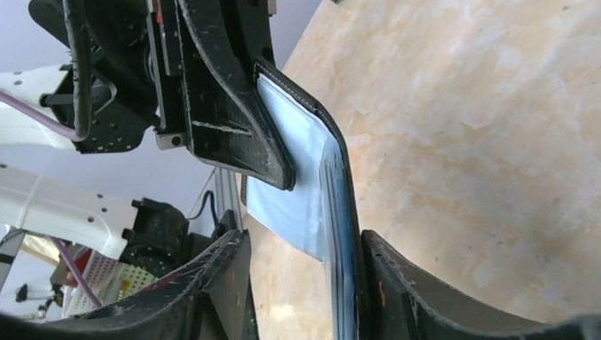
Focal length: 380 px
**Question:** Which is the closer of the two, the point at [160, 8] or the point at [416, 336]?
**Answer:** The point at [416, 336]

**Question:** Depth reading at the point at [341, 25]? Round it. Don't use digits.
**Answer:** Fifty-three centimetres

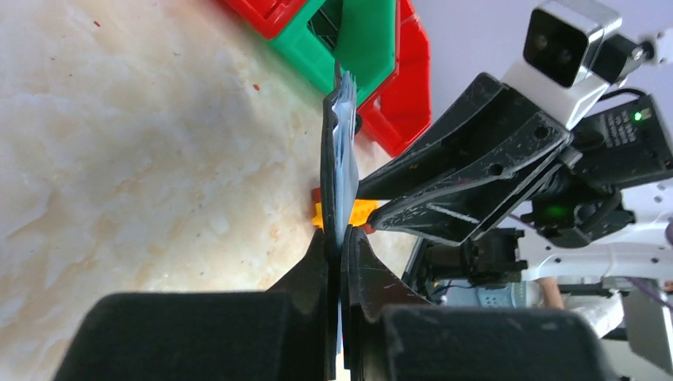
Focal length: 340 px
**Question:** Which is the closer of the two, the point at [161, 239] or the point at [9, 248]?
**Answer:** The point at [9, 248]

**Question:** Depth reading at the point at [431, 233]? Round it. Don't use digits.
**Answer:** Twenty-four centimetres

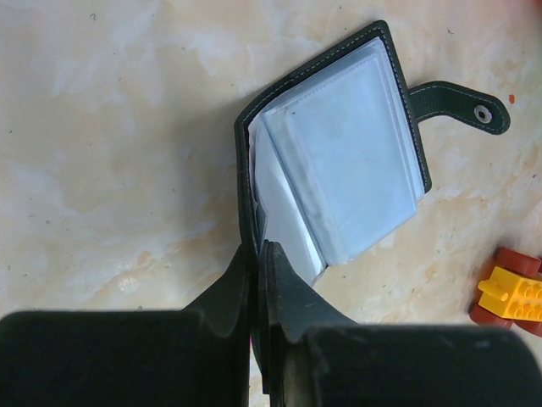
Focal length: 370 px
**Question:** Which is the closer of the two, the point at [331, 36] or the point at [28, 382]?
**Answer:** The point at [28, 382]

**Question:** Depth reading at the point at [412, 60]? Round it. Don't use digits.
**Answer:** Twenty centimetres

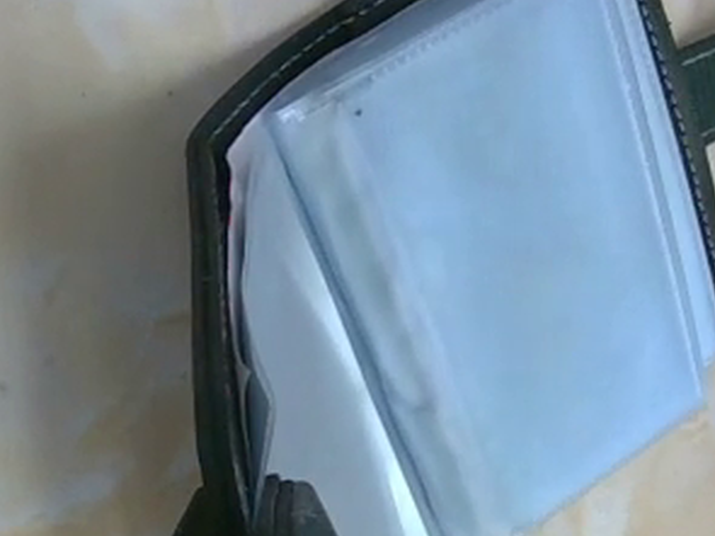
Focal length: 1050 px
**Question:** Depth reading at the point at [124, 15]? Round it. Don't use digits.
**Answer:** Sixteen centimetres

